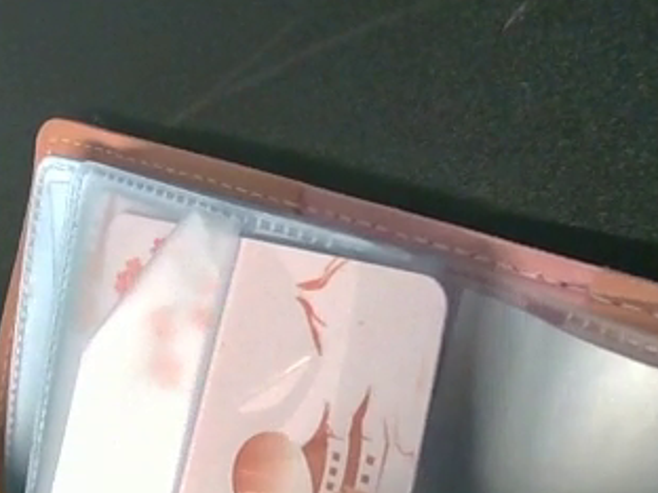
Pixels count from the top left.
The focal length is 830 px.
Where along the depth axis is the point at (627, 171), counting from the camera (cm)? About 8.8 centimeters from the camera.
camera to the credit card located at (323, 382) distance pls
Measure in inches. 3.8 inches or so.
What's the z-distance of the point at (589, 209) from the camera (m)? Its depth is about 0.090 meters.
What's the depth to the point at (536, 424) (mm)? Somewhere near 86 millimeters.
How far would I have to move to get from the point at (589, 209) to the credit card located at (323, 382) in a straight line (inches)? I get 1.4 inches.
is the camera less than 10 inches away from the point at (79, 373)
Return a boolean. true
